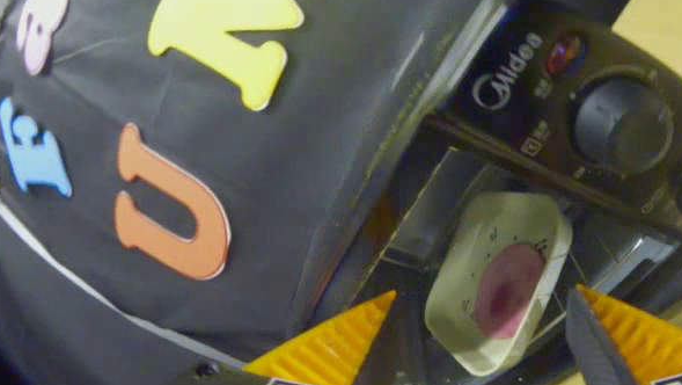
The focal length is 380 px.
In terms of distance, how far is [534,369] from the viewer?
22.6cm

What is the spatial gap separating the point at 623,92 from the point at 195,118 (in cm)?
62.1

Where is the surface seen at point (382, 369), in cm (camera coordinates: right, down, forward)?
(0.9, 7.0, 11.7)

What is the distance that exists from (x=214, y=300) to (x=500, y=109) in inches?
30.69

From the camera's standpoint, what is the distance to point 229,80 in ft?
1.847

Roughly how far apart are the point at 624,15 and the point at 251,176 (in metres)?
0.596

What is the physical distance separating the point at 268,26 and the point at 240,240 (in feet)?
1.323

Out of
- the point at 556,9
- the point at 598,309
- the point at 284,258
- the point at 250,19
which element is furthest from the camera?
the point at 284,258

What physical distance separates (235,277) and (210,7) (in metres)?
0.539

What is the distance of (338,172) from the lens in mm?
573

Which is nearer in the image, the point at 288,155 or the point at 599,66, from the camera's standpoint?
the point at 599,66

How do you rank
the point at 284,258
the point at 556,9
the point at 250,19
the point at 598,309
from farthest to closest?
1. the point at 284,258
2. the point at 250,19
3. the point at 598,309
4. the point at 556,9

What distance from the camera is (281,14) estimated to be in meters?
0.493

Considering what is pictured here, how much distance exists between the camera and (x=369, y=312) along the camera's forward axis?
13.6 cm

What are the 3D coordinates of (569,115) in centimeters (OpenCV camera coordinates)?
(7.0, -2.7, 9.6)

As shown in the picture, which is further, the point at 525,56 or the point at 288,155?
the point at 288,155

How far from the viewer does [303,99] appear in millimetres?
546

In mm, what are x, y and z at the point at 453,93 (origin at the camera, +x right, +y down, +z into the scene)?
(31, -32, 99)

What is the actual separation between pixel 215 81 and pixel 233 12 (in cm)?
12.9

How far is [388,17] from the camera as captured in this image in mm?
456

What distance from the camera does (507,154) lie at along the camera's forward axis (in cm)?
10.6

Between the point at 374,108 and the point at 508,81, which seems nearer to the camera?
the point at 508,81

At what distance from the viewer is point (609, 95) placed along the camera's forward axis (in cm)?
8.6
